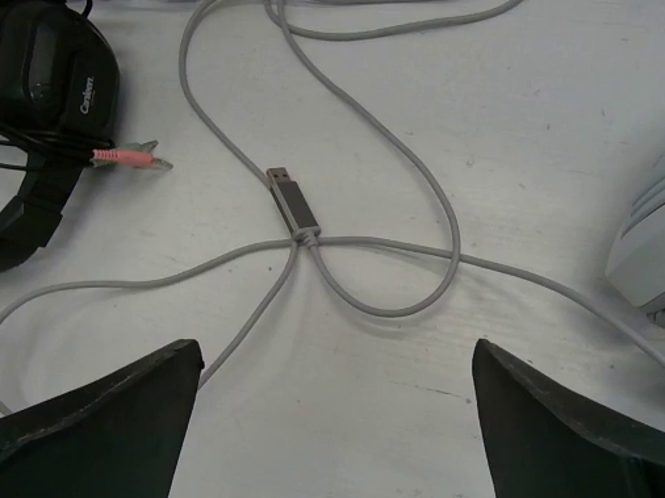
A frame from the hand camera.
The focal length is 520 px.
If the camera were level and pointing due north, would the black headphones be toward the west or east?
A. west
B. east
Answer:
A.
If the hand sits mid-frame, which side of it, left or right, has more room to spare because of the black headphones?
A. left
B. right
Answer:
B.
